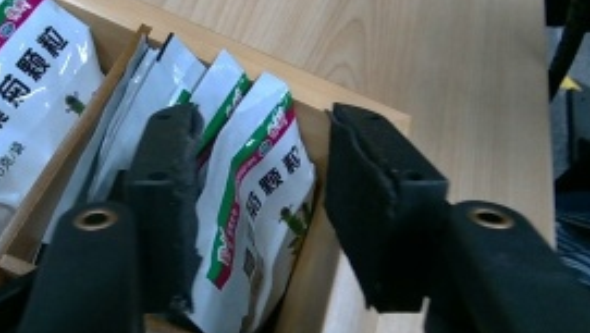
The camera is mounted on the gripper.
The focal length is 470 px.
Work out how far the spot at pixel (7,205) is from the camera's viewpoint.
I'd estimate 10.5 centimetres.
How far is the spot at pixel (395,220) away from the divider at (64,181)?
It's about 7.3 centimetres.
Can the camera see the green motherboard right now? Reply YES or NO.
NO
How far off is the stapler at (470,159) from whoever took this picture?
I can't find the stapler in this picture.
Depth of the spot at pixel (473,303) from the viewer?
Looks like 6.6 centimetres.
Find an upright sachet and give the pixel.
(255,207)
